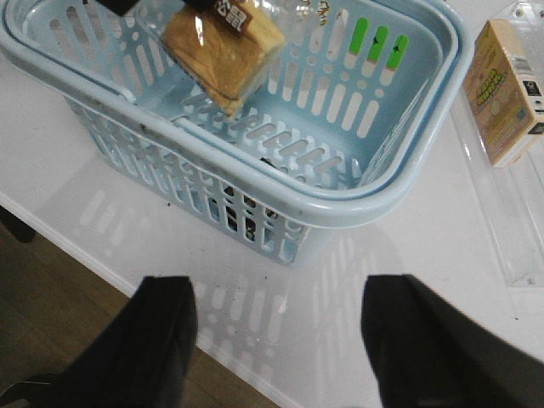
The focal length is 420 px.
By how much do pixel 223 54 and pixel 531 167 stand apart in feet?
1.273

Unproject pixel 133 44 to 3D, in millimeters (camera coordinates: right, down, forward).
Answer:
(-136, -149, 421)

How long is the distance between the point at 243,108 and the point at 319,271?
0.699 feet

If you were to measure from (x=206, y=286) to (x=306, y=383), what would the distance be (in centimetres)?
12.2

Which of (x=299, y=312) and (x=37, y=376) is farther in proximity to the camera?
(x=37, y=376)

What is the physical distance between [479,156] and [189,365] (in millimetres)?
484

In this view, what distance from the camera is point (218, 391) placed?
104.3 cm

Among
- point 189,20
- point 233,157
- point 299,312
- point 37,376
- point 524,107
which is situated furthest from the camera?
point 37,376

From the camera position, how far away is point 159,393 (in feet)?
0.249

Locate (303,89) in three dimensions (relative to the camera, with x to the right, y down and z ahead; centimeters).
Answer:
(3.7, -11.4, 45.7)

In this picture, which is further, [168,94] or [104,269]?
[168,94]

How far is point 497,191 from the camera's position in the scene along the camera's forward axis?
47.6cm

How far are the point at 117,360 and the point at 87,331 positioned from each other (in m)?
1.135

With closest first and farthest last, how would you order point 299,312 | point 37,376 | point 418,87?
point 418,87 < point 299,312 < point 37,376

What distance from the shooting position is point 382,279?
0.349 ft

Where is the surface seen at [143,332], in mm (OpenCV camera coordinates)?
(-26, 28, 86)

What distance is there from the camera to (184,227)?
1.378 feet

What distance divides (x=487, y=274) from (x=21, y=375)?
3.498 feet

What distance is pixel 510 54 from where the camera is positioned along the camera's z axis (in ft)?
1.513

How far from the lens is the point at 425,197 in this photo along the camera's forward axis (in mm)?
464

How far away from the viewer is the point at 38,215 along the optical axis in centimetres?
41.5

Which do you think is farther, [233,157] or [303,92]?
[303,92]

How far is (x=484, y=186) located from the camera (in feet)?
1.567
